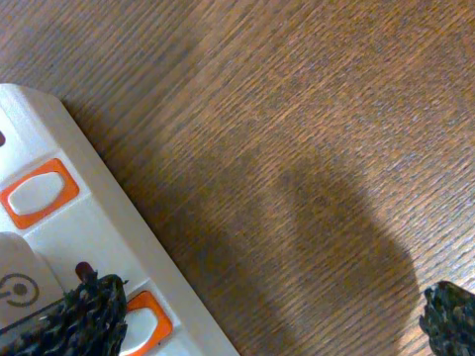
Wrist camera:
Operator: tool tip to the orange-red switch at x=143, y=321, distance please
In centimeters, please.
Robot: 4.3 cm
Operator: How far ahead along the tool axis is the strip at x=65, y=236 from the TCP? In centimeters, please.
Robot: 1.1 cm
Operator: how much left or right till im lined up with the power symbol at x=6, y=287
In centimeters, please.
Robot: left by 6.9 cm
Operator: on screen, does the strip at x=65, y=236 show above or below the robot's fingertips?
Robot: above
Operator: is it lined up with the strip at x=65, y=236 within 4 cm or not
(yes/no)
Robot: no
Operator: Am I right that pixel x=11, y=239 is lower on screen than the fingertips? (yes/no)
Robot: no
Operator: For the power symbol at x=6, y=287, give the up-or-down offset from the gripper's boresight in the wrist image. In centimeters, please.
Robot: up by 1.3 cm
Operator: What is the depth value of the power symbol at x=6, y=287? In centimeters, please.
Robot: 8.0 cm
